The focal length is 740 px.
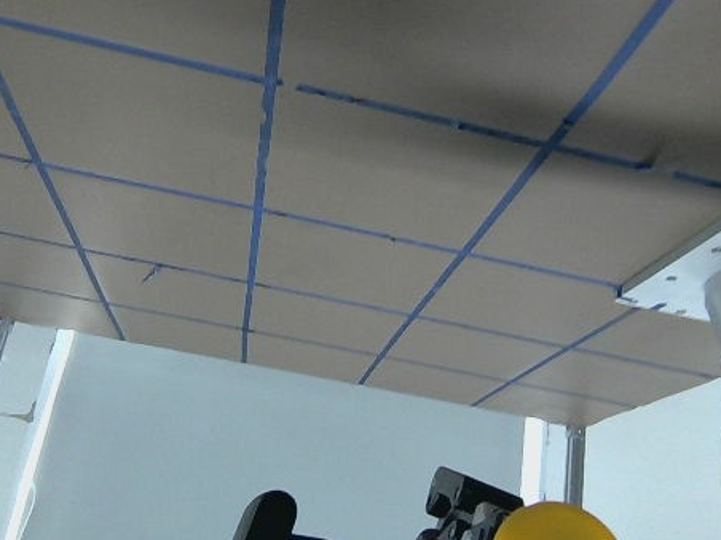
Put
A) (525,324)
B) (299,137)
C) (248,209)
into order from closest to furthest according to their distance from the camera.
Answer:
(299,137)
(248,209)
(525,324)

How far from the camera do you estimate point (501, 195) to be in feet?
2.381

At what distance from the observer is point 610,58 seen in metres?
0.529

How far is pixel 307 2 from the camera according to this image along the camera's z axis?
0.521 m

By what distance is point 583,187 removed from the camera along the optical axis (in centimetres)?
68.9

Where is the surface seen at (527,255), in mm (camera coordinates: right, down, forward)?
(188, -16, 843)

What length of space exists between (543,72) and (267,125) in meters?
0.249

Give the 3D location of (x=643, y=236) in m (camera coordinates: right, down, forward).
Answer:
(0.287, -0.034, 0.759)

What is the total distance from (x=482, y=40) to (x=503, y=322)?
22.98 inches

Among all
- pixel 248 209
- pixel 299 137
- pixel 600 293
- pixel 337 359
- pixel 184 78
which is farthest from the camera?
pixel 337 359

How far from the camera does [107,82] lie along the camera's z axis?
2.112ft

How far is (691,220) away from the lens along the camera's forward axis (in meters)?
0.718

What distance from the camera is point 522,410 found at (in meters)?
1.517

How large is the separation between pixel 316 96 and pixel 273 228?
10.94 inches

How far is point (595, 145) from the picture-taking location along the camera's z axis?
24.72 inches

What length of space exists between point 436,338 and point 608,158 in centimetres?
56.8

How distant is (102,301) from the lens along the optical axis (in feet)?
4.092

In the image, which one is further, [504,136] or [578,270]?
[578,270]

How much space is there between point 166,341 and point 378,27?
3.304 feet

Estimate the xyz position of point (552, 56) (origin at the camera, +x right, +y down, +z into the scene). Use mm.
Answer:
(136, -152, 535)

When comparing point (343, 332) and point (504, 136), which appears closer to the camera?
point (504, 136)

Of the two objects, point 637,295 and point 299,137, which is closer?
point 299,137

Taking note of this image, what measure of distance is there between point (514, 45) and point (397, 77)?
0.095 meters
